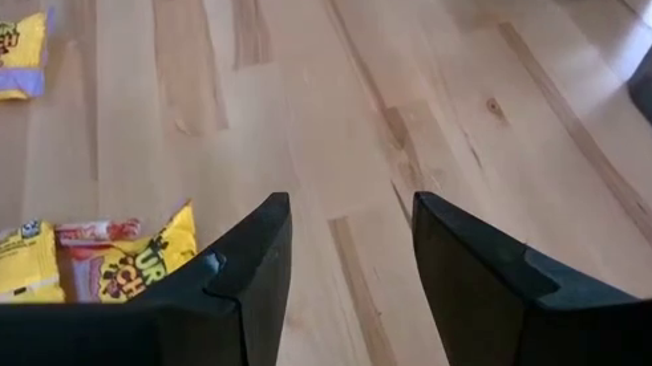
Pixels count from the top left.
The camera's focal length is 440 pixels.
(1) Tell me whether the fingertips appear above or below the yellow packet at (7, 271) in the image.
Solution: above
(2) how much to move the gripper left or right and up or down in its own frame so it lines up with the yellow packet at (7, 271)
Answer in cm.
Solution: left: 17.4; down: 8.5
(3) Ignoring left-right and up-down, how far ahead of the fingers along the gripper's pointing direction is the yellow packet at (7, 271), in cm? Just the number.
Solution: 8.9
